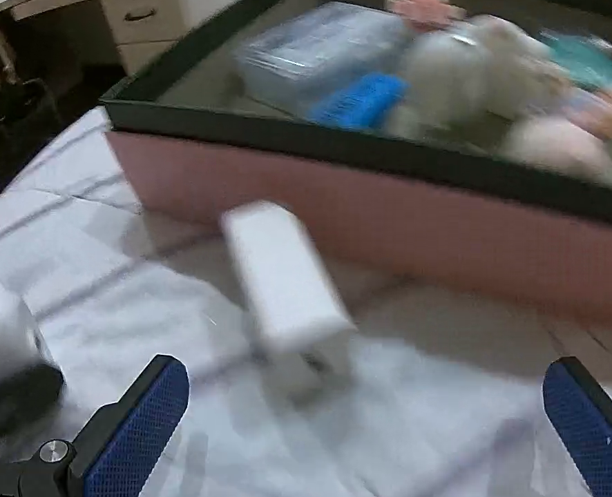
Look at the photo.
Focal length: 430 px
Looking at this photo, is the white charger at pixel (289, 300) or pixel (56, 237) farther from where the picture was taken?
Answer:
I think pixel (56, 237).
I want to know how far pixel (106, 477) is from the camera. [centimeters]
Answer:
It's roughly 6.9 centimeters from the lens.
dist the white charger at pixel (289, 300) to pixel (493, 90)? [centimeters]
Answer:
13.0 centimeters
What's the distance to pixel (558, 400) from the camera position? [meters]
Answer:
Looks like 0.090 meters.
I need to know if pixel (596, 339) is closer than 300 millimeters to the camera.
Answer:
yes
